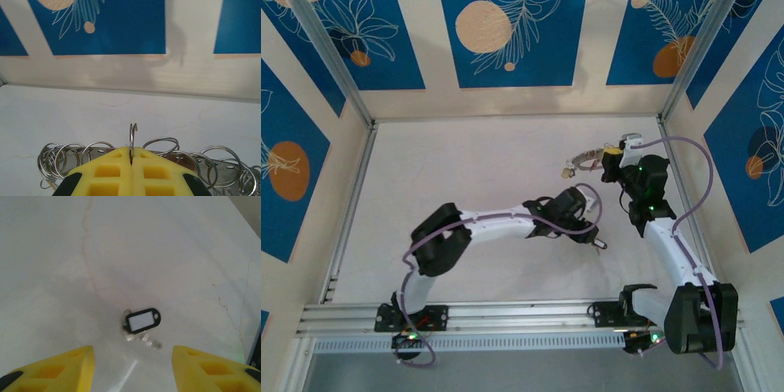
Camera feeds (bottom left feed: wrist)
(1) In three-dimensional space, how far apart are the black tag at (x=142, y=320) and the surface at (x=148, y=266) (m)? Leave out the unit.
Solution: 0.07
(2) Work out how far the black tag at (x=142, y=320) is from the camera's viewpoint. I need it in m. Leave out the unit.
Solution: 0.18
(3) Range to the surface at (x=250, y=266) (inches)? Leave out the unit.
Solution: 11
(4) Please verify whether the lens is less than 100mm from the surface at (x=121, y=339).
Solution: no
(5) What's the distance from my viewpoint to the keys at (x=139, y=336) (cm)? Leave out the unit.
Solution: 18
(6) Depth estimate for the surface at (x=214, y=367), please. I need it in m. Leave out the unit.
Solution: 0.07
